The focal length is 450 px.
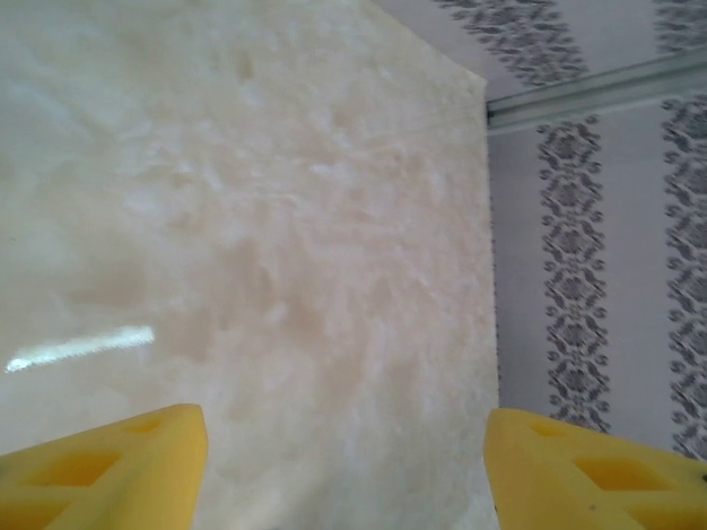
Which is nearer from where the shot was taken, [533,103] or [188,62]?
[188,62]

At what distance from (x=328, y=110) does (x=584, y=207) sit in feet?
1.342

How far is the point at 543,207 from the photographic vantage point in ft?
1.898

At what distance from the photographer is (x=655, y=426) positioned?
532mm

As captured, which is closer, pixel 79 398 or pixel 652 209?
pixel 79 398

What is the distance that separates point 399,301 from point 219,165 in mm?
185

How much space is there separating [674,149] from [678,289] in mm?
158

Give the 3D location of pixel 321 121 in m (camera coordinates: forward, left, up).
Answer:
(0.273, 0.020, 0.088)

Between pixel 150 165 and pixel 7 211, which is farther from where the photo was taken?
pixel 150 165

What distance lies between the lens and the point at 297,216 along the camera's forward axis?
25.5 centimetres

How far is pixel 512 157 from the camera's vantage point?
23.33 inches

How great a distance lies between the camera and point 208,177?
205 mm

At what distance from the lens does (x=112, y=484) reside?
0.060 metres

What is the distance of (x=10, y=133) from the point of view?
0.142 metres

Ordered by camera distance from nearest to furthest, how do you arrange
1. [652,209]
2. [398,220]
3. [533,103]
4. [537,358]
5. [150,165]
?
[150,165] < [398,220] < [652,209] < [533,103] < [537,358]

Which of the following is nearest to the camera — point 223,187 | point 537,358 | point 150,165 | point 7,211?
point 7,211

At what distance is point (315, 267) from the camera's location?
267 millimetres

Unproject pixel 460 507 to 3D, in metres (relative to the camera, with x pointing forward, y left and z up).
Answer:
(0.436, -0.105, -0.239)

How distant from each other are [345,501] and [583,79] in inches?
20.03

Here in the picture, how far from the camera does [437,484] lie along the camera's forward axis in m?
0.396

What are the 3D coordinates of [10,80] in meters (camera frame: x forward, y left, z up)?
(0.142, 0.113, 0.061)

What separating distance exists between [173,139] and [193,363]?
9.9 centimetres
